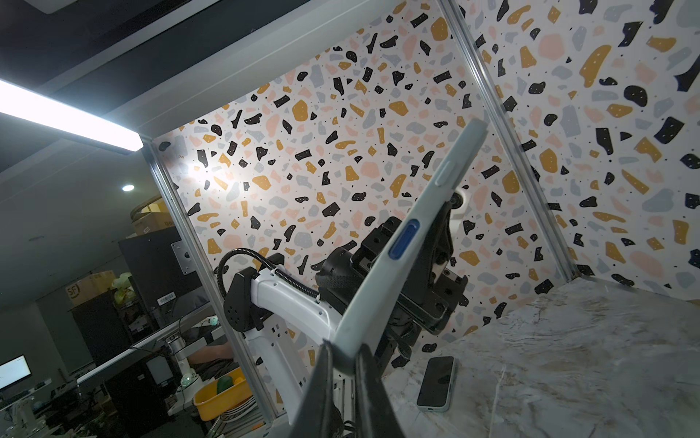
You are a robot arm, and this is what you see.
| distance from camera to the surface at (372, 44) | 81 cm |
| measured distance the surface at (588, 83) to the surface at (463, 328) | 66 cm |
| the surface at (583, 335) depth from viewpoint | 53 cm |
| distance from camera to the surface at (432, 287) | 21 cm |
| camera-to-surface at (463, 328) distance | 78 cm |
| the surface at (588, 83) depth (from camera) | 52 cm |
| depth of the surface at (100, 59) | 162 cm |
